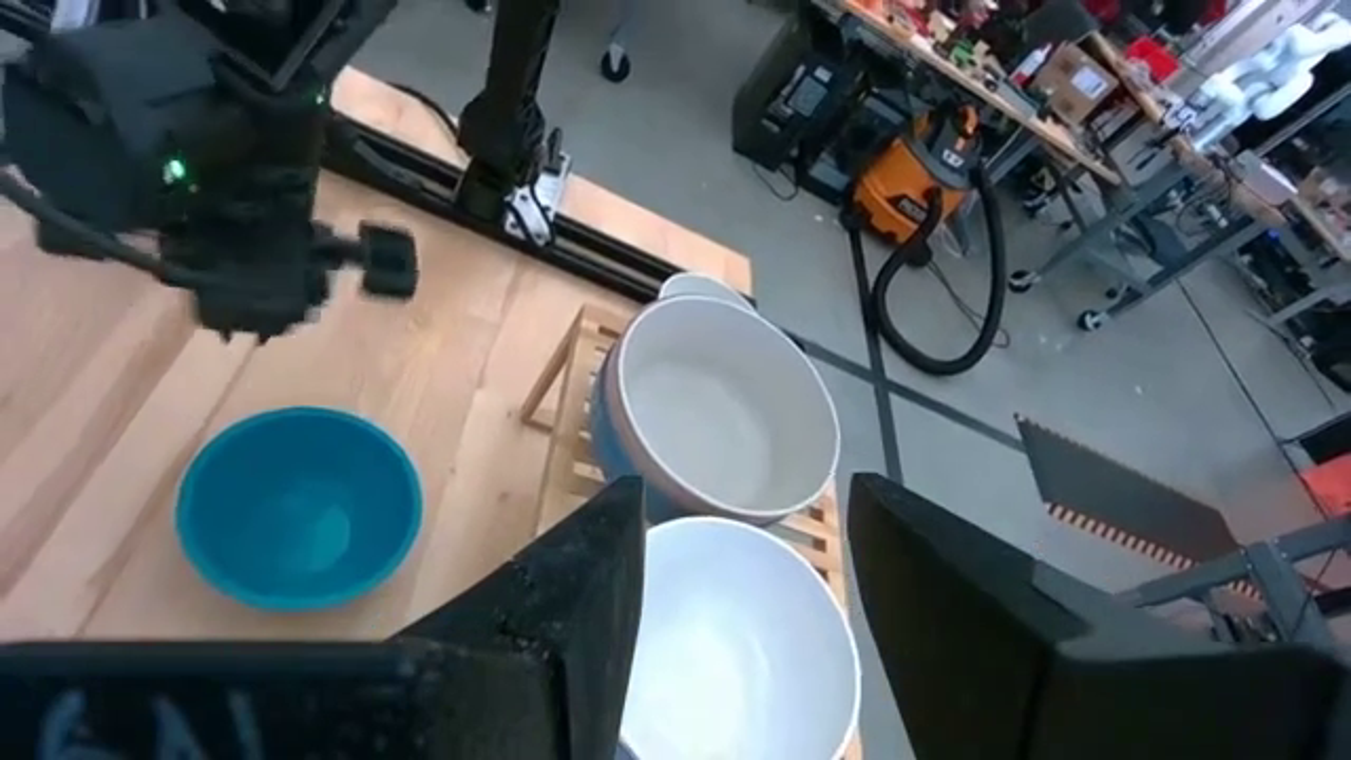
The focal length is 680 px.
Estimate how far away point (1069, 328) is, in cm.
365.5
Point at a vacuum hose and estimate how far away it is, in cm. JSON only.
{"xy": [931, 366], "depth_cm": 272.6}
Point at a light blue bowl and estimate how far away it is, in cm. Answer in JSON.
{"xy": [298, 518], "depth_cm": 52.9}
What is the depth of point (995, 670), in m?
0.065
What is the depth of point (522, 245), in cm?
80.4
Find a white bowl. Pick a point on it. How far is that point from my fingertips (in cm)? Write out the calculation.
Where the fingertips would meet: pixel (744, 500), depth ≈ 10.9 cm
White bowl: pixel (720, 410), depth ≈ 52.8 cm
Forward = object depth − fingertip depth = 52.8 − 10.9 = 41.9 cm
Right of the fingertips ≈ 2.3 cm
Down from the fingertips ≈ 0.2 cm
Straight-line distance = √(forward² + right² + down²) = √(41.9² + 2.3² + 0.2²) = 42.0 cm
